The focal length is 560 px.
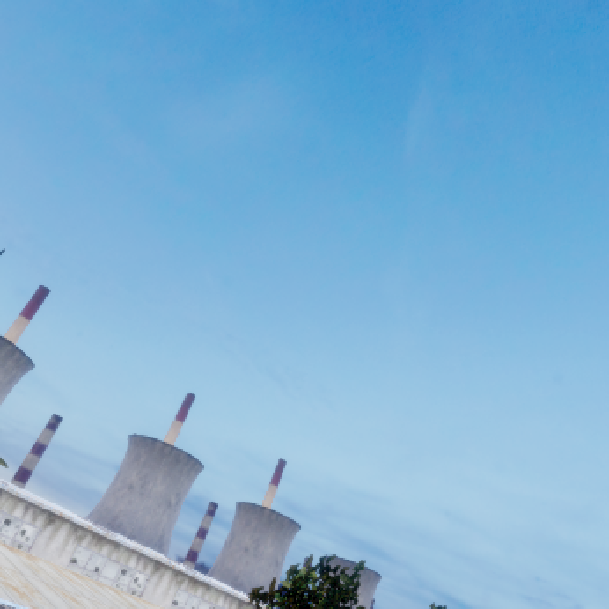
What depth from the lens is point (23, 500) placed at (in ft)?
97.9

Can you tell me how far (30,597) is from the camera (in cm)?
1008

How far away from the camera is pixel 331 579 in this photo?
913cm

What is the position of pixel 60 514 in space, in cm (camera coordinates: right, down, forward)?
(-1377, 1201, 3075)

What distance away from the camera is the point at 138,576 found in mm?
50757

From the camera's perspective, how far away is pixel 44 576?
12750mm

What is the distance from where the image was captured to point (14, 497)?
96.9 feet

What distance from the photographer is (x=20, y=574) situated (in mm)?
11590

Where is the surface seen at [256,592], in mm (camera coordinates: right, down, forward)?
(-850, 5014, 9414)

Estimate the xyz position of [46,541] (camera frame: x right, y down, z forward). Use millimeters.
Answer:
(-14420, 13361, 30360)

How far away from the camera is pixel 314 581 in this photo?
9.26 meters

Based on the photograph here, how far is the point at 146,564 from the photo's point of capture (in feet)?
113
